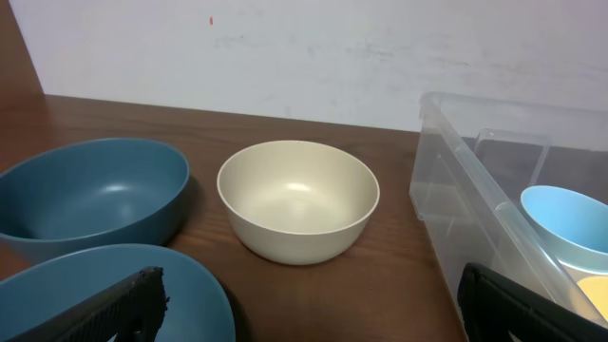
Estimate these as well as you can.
**Question:** What lateral correction lines the TCP up with the cream bowl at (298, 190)? I need it in mm.
**Answer:** From here, 9 mm left.

**Question:** How much does the wrist need to advance for the fingertips to be even with the cream bowl? I need it in mm.
**Answer:** Still 268 mm.

